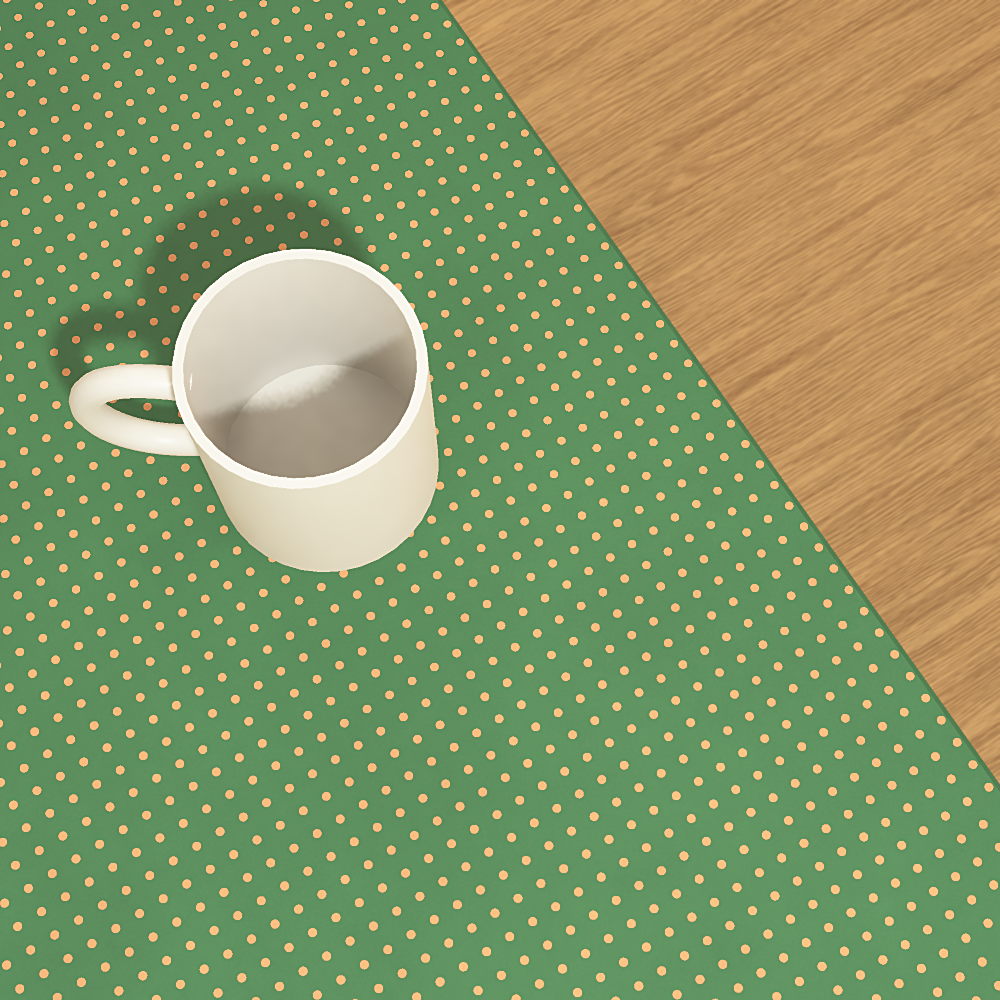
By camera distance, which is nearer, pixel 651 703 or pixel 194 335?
pixel 194 335

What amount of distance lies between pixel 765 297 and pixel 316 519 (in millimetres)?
974

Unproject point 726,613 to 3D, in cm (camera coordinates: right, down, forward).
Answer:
(7.1, 3.6, 64.1)

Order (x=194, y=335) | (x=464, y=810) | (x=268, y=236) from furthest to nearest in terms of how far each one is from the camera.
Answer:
(x=268, y=236), (x=464, y=810), (x=194, y=335)

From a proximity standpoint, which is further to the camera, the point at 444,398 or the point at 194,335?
the point at 444,398

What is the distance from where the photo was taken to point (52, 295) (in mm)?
673

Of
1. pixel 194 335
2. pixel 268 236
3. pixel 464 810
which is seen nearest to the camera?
pixel 194 335

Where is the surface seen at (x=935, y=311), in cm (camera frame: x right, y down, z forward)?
(32.4, -14.0, 151.4)

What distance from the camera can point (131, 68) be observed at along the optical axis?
0.698 metres

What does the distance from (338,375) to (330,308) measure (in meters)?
0.049

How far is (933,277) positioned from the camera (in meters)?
1.522

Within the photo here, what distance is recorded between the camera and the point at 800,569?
0.645 metres

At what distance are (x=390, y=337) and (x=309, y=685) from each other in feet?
0.368

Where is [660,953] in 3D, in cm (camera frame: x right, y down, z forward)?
(4.8, 13.6, 61.1)

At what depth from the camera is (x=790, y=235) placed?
1.532 m

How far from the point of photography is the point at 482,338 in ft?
2.192

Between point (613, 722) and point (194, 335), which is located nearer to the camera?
point (194, 335)

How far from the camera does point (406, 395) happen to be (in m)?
0.654

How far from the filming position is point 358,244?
678 mm

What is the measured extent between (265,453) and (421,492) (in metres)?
0.058

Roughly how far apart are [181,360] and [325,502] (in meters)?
0.057

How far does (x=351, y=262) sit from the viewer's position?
57.9cm

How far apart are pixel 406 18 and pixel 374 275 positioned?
16.1cm
